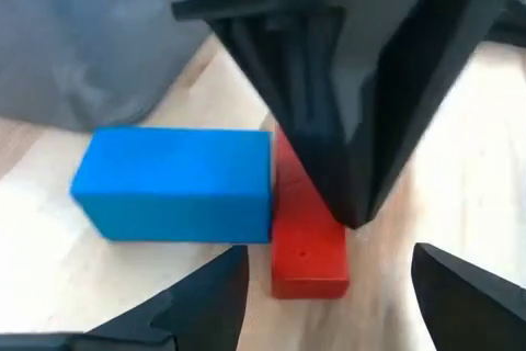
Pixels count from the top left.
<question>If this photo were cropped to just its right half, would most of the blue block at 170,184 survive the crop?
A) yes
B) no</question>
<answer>B</answer>
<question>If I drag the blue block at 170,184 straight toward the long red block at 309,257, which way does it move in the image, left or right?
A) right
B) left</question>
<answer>A</answer>
